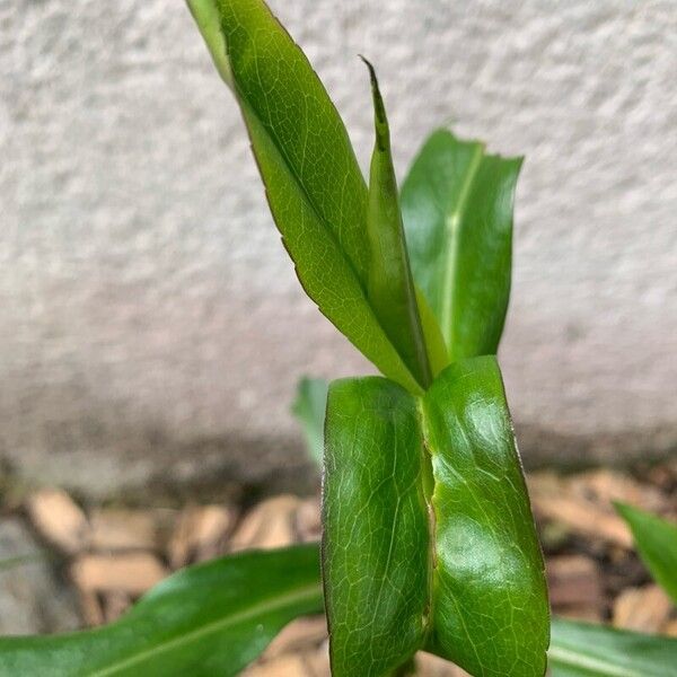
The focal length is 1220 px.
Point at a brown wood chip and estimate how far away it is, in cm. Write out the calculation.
Location: (577, 510)
Endpoints: (529, 484), (631, 541)
Apparent size = √((631 - 529)² + (541 - 484)²) = 117 px
Real size ≈ 5.5 cm
Depth = focal length · real size / apparent size = 1220 · 5.5 / 117 = 57.4 cm
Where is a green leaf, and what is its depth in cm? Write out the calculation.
Location: (392, 248)
Endpoints: (362, 56), (419, 381)
Apparent size = √((419 - 362)² + (381 - 56)²) = 330 px
Real size ≈ 8.0 cm
Depth = focal length · real size / apparent size = 1220 · 8.0 / 330 = 29.6 cm
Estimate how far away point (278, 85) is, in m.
0.274
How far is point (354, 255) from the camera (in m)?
0.297
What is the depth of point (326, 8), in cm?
39.4
